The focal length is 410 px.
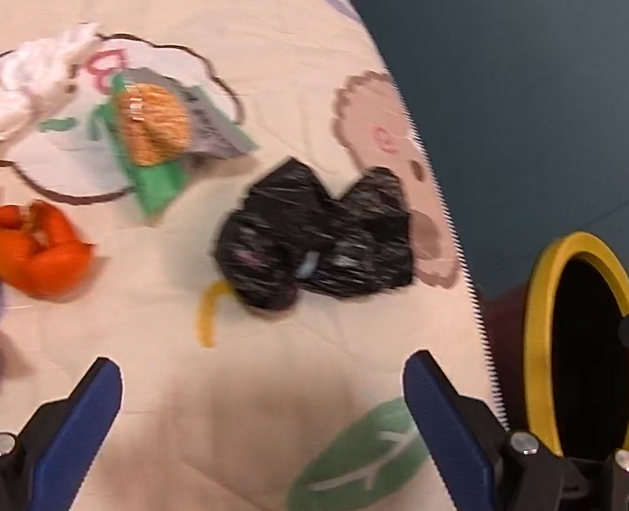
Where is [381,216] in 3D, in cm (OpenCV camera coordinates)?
(4.1, -2.4, 24.8)

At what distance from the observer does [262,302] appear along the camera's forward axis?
19.9 centimetres

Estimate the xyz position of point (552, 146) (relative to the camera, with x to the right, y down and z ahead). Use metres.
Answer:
(0.394, -0.172, 0.564)

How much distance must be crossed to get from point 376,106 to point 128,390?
0.274 metres

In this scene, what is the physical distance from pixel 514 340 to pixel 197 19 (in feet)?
1.228

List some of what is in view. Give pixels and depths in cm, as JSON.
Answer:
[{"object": "crumpled black bag", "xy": [315, 238], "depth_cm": 20.3}, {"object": "bear-print quilt", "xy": [196, 0], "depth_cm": 28.5}]

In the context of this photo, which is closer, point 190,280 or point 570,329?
point 190,280

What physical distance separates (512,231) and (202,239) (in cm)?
60.3

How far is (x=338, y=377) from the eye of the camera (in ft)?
0.731

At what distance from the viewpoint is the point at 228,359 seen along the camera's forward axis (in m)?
0.206

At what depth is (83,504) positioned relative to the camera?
5.92 inches

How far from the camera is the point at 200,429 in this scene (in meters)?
0.187

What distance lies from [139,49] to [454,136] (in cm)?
65.9

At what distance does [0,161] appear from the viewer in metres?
0.190

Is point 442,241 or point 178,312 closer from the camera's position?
point 178,312

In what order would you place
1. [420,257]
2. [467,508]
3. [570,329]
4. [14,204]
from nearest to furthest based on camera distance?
[467,508] < [14,204] < [420,257] < [570,329]

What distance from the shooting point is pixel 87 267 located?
0.185m

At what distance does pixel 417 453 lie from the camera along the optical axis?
0.727 feet
